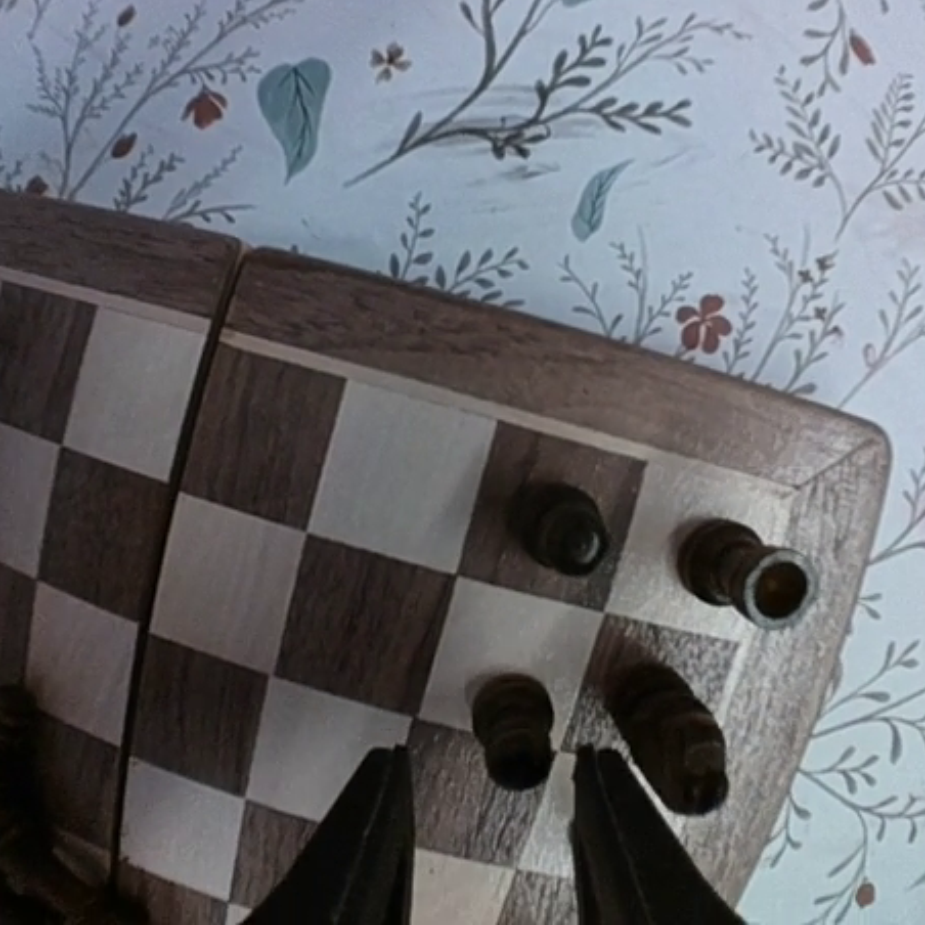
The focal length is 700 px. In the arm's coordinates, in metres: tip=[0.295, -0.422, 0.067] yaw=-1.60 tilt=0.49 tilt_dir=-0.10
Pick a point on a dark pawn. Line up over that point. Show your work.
Dark pawn: at (512, 705)
Spot straight below the gripper: (490, 729)
Offset right in the image ≈ 0.004 m
Offset up in the image ≈ 0.001 m
Image right, in the arm's axes = (cos(yaw), sin(yaw)) = (cos(-1.60), sin(-1.60)) = (-0.029, -1.000)
Image up, in the arm's axes = (-sin(yaw), cos(yaw)) = (1.000, -0.029)
Move = offset right · image right + offset up · image up = 0.004 · (-0.029, -1.000) + 0.001 · (1.000, -0.029) = (0.001, -0.004) m
Goal = tip + move = (0.295, -0.422) + (0.001, -0.004) = (0.296, -0.426) m
Length of the move = √(0.001² + (-0.004)²) = 0.004 m
Lined up before moving (within 0.02 m)? 0.004 < 0.02, so yes
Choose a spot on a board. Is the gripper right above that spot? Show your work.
Board: at (232, 473)
Spot straight below the gripper: (490, 729)
Offset right in the image ≈ -0.050 m
Offset up in the image ≈ 0.045 m
Image right, in the arm's axes = (cos(yaw), sin(yaw)) = (cos(-1.60), sin(-1.60)) = (-0.029, -1.000)
Image up, in the arm's axes = (-sin(yaw), cos(yaw)) = (1.000, -0.029)
Move = offset right · image right + offset up · image up = -0.050 · (-0.029, -1.000) + 0.045 · (1.000, -0.029) = (0.046, 0.049) m
Goal = tip + move = (0.295, -0.422) + (0.046, 0.049) = (0.341, -0.373) m
Length of the move = √(0.046² + 0.049²) = 0.067 m
Lined up (within 0.02 m)? 0.067 ≥ 0.02, so no
